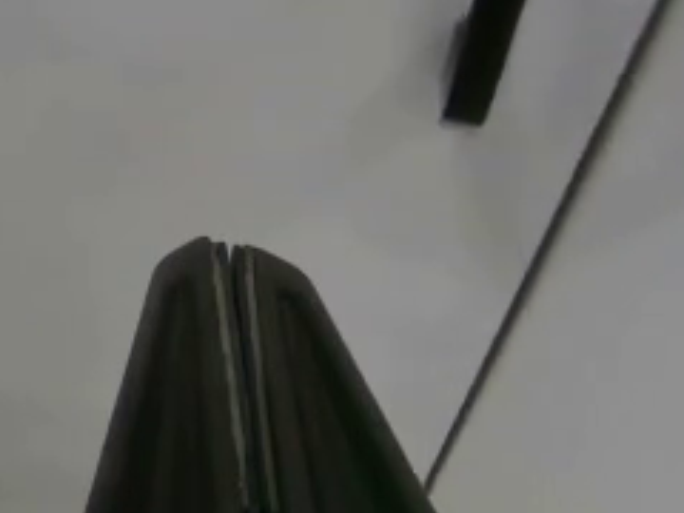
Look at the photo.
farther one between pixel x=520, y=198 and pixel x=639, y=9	pixel x=520, y=198
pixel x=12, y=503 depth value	524 mm
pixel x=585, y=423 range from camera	395 mm
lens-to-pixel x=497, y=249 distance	324 mm
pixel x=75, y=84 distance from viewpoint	278 mm
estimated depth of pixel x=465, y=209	310 mm
